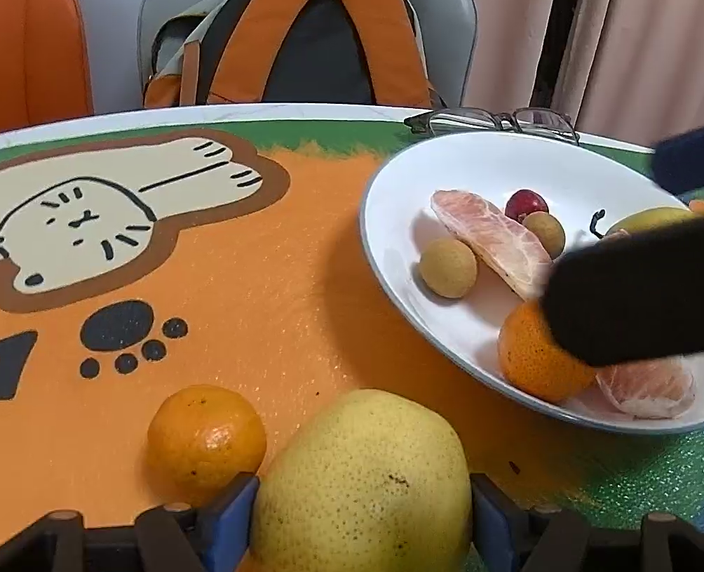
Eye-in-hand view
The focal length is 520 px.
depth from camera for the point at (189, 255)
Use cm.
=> Approximately 26.3 centimeters
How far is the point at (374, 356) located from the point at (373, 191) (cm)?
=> Approximately 7.5 centimeters
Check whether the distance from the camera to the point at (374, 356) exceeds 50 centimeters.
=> Nope
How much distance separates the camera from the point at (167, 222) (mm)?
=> Approximately 285 millimeters
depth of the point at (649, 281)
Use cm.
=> Approximately 6.1 centimeters
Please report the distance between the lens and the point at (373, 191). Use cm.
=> Approximately 23.9 centimeters
